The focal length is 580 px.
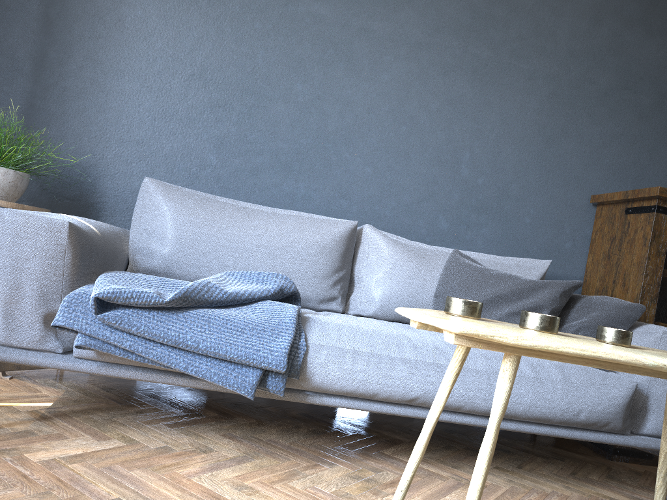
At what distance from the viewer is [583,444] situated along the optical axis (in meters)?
2.63

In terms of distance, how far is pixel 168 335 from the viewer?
1513 millimetres

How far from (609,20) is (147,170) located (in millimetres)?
2338

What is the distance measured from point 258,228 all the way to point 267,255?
113 millimetres

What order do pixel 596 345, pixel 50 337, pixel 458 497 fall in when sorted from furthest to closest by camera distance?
pixel 458 497 > pixel 50 337 > pixel 596 345

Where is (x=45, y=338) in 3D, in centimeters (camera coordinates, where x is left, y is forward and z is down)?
(77, 155, 21)

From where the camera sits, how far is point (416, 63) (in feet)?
8.77

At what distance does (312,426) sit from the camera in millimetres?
2124

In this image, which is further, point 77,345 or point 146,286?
point 146,286

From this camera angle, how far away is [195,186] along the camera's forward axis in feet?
8.19

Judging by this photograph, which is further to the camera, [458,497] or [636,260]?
[636,260]

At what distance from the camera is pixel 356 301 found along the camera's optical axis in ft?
7.68

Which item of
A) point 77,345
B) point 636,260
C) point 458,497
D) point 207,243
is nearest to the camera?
point 77,345

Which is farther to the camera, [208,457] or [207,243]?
[207,243]

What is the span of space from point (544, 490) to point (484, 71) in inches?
73.0

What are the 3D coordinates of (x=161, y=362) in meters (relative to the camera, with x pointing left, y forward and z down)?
(0.45, 1.49, 0.27)

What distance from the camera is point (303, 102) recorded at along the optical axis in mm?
2577

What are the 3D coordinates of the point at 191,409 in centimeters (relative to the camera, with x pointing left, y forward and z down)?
(51, 206, 54)

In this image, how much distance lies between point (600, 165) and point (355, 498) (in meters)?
2.15

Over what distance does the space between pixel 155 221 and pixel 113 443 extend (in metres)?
0.83

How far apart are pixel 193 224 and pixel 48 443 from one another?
888mm

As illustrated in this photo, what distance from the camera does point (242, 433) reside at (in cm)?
189

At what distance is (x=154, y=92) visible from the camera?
2.45 m
